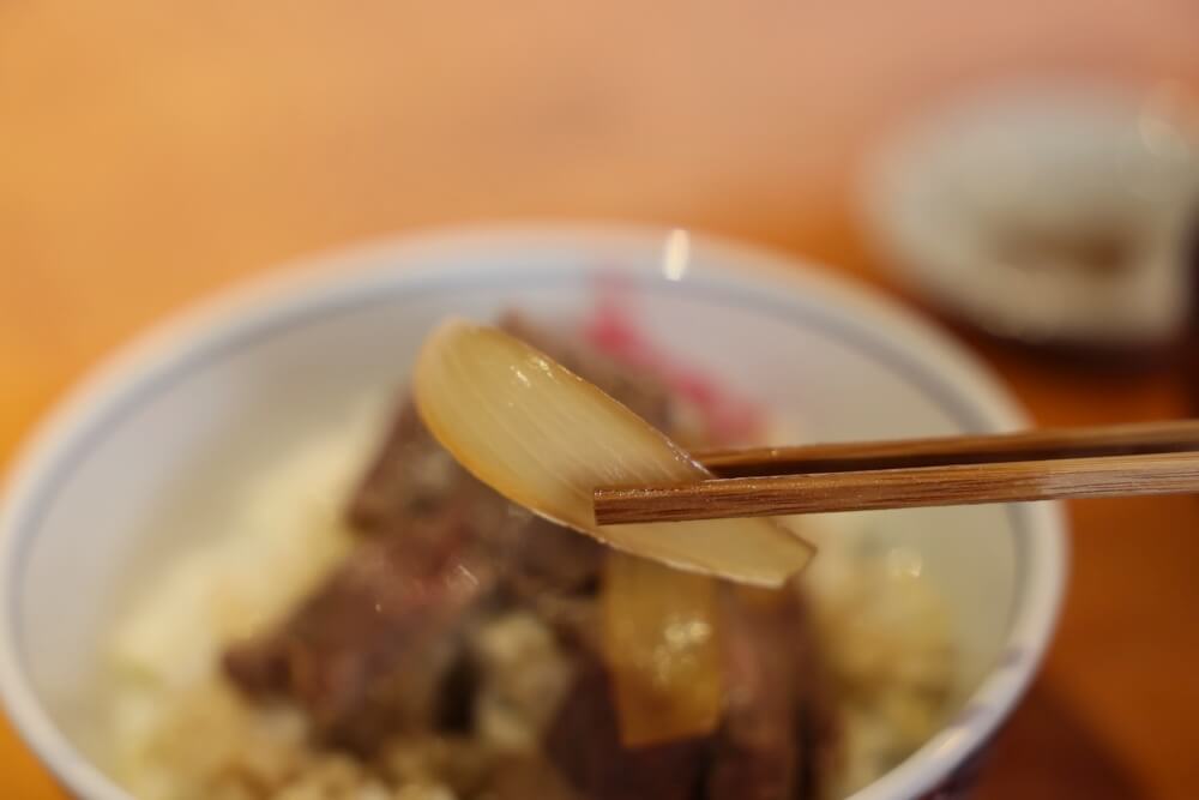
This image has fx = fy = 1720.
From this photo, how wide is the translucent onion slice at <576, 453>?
Approx. 1.7 cm
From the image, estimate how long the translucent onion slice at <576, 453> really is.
Approx. 5.5 cm
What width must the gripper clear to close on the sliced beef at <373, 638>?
Approx. 2.7 cm
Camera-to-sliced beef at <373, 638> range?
Approx. 26.5 cm
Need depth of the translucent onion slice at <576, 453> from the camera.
Approx. 22.0 cm
